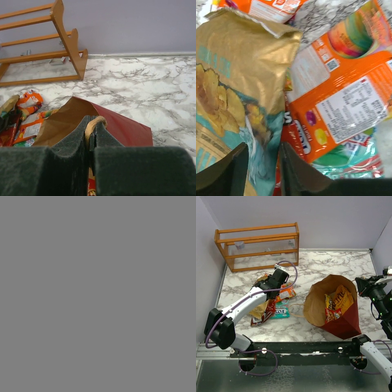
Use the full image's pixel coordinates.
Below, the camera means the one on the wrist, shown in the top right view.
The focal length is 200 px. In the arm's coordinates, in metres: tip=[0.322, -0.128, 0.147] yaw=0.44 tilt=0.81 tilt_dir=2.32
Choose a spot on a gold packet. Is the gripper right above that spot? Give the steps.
Gold packet: at (236, 84)
Spot straight below the gripper: (265, 144)
Gap right in the picture: about -0.034 m
Gap up in the picture: about 0.049 m
Picture right, in the arm's axes = (cos(yaw), sin(yaw)) = (cos(0.44), sin(0.44)) = (0.905, 0.426)
Picture up, in the arm's axes = (-sin(yaw), cos(yaw)) = (-0.426, 0.905)
Move = gap right * picture right + gap up * picture up = -0.034 * (0.905, 0.426) + 0.049 * (-0.426, 0.905) = (-0.052, 0.030) m
New position = tip + move = (0.322, -0.128) + (-0.052, 0.030) = (0.270, -0.098) m
Length of the move = sqrt((-0.052)^2 + 0.030^2) = 0.060 m
Lined up (within 0.02 m)? 0.060 >= 0.02, so no
